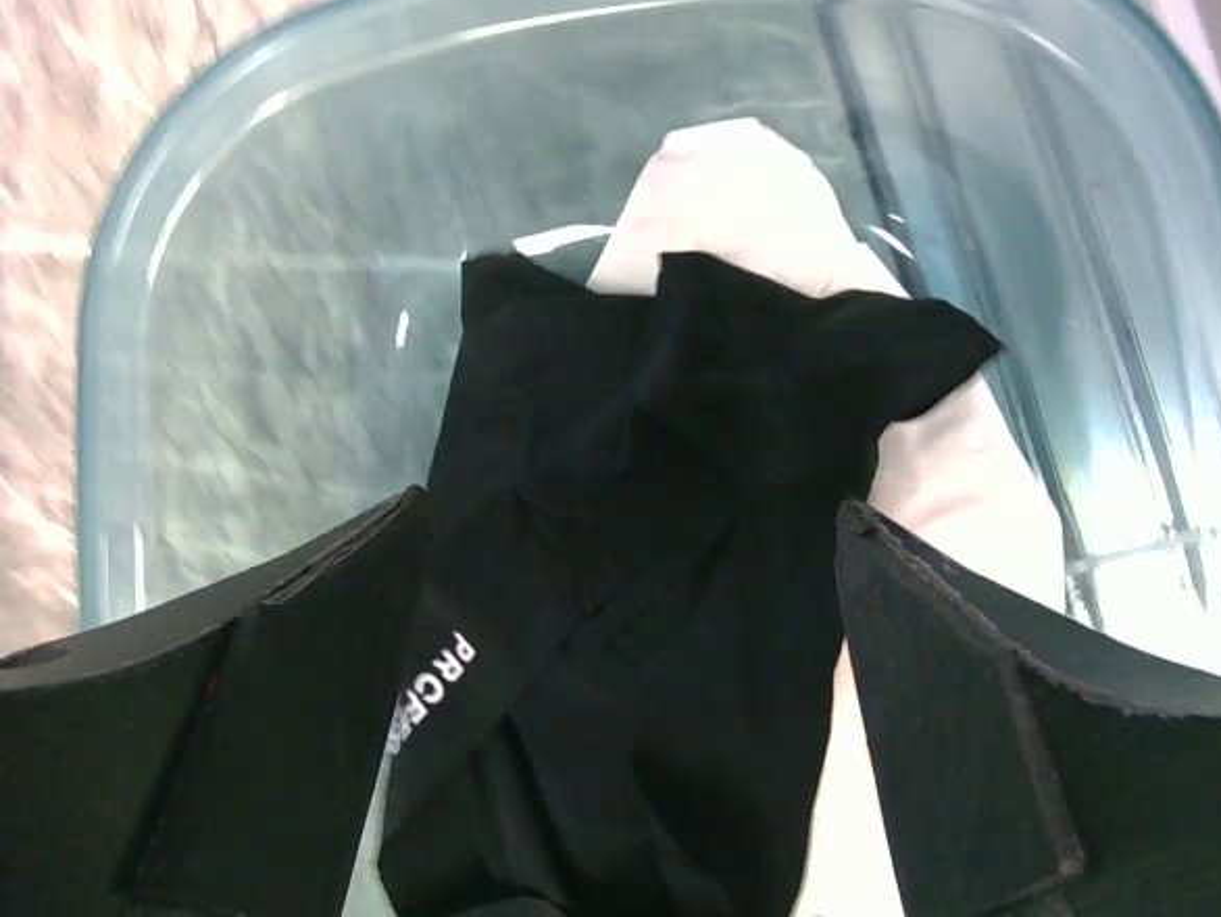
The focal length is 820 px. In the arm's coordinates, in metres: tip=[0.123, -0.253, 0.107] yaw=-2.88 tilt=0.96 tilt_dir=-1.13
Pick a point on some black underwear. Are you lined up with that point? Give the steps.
Black underwear: at (690, 438)
Spot straight below the gripper: (704, 504)
Gap right in the image ≈ -0.003 m
Gap up in the image ≈ 0.017 m
Image right, in the arm's axes = (cos(yaw), sin(yaw)) = (cos(-2.88), sin(-2.88)) = (-0.966, -0.259)
Image up, in the arm's axes = (-sin(yaw), cos(yaw)) = (0.259, -0.966)
Move = gap right · image right + gap up · image up = -0.003 · (-0.966, -0.259) + 0.017 · (0.259, -0.966) = (0.007, -0.016) m
New position = tip + move = (0.123, -0.253) + (0.007, -0.016) = (0.130, -0.269) m
Length of the move = √(0.007² + (-0.016)²) = 0.017 m
Lined up (within 0.02 m)? 0.017 < 0.02, so yes
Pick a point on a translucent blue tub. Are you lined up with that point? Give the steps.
Translucent blue tub: at (128, 274)
Spot straight below the gripper: (704, 504)
Gap right in the image ≈ -0.125 m
Gap up in the image ≈ 0.053 m
Image right, in the arm's axes = (cos(yaw), sin(yaw)) = (cos(-2.88), sin(-2.88)) = (-0.966, -0.259)
Image up, in the arm's axes = (-sin(yaw), cos(yaw)) = (0.259, -0.966)
Move = gap right · image right + gap up · image up = -0.125 · (-0.966, -0.259) + 0.053 · (0.259, -0.966) = (0.134, -0.019) m
New position = tip + move = (0.123, -0.253) + (0.134, -0.019) = (0.257, -0.272) m
Length of the move = √(0.134² + (-0.019)²) = 0.135 m
Lined up (within 0.02 m)? 0.135 ≥ 0.02, so no
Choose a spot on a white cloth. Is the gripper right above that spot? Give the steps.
White cloth: at (730, 190)
Spot straight below the gripper: (704, 504)
Gap right in the image ≈ 0.005 m
Gap up in the image ≈ 0.087 m
Image right, in the arm's axes = (cos(yaw), sin(yaw)) = (cos(-2.88), sin(-2.88)) = (-0.966, -0.259)
Image up, in the arm's axes = (-sin(yaw), cos(yaw)) = (0.259, -0.966)
Move = gap right · image right + gap up · image up = 0.005 · (-0.966, -0.259) + 0.087 · (0.259, -0.966) = (0.018, -0.085) m
New position = tip + move = (0.123, -0.253) + (0.018, -0.085) = (0.141, -0.338) m
Length of the move = √(0.018² + (-0.085)²) = 0.087 m
Lined up (within 0.02 m)? 0.087 ≥ 0.02, so no
